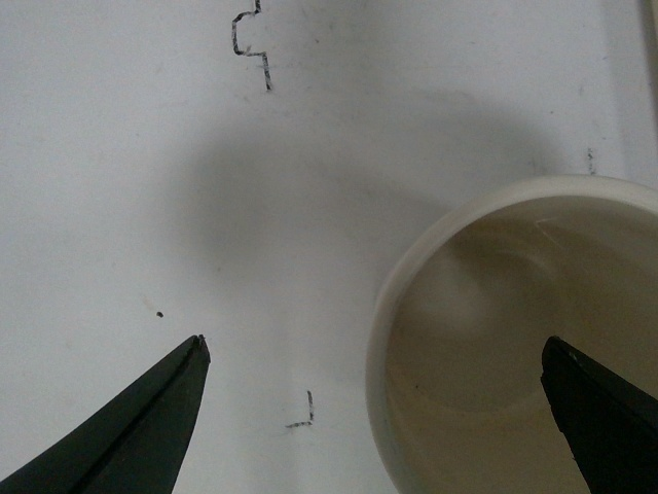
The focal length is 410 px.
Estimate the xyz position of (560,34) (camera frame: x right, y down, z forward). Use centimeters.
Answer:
(10.2, -9.6, 17.8)

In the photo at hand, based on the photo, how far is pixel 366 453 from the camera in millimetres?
173

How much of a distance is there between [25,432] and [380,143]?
0.201m

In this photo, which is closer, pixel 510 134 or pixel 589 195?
pixel 589 195

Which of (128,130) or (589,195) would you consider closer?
(589,195)

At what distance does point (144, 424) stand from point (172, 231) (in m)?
0.121

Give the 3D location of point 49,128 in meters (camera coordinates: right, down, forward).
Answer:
(-0.126, -0.056, 0.184)

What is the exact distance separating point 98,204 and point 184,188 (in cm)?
4.0

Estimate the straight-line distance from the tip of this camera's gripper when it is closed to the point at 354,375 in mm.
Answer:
80

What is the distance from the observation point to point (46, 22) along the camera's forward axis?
0.610ft

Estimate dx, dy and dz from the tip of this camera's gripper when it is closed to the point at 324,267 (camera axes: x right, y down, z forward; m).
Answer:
(-0.011, -0.015, 0.075)

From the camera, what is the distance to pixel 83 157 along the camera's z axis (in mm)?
183

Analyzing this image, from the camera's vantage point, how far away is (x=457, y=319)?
17.2 cm

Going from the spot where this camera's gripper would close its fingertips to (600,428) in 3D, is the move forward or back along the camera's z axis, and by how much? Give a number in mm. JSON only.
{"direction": "back", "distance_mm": 21}

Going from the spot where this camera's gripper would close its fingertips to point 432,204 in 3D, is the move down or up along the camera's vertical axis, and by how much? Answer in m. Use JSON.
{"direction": "up", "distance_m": 0.042}

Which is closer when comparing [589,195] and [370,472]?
[589,195]

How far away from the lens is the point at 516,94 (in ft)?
0.581

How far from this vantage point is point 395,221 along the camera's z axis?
17.6cm

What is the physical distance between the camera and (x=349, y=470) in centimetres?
17.3

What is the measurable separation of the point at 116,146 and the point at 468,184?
15.6cm

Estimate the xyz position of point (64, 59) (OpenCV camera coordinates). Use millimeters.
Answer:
(-120, -88, 185)

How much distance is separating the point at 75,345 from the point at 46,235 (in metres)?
0.051

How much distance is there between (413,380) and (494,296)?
49mm

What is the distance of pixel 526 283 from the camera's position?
17.2 cm

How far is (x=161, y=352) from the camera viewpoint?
0.179m
